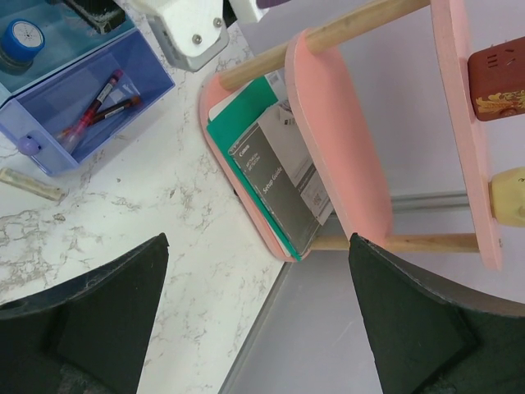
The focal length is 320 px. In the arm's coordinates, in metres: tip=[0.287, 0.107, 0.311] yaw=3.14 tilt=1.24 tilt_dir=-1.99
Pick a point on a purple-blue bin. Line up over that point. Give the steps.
Purple-blue bin: pixel (53, 104)
Spot straight below the gripper: (46, 251)
Gap right in the image ≈ -0.011 m (measured parallel to the ground, though from here the point appears right of the landing spot)
Gap up in the image ≈ 0.160 m
Image right, in the arm's axes = (cos(yaw), sin(yaw)) = (cos(3.14), sin(3.14)) = (-1.000, 0.002)
Image up, in the arm's axes = (-sin(yaw), cos(yaw)) = (-0.002, -1.000)
Move = gap right × image right + gap up × image up = -0.011 × (-1.000, 0.002) + 0.160 × (-0.002, -1.000) = (0.011, -0.160) m
New position = tip + move = (0.287, 0.107) + (0.011, -0.160) = (0.298, -0.053) m
Distance to move = √(0.011² + (-0.160)²) = 0.160 m
Lined up to begin with (within 0.02 m)? 0.160 ≥ 0.02, so no
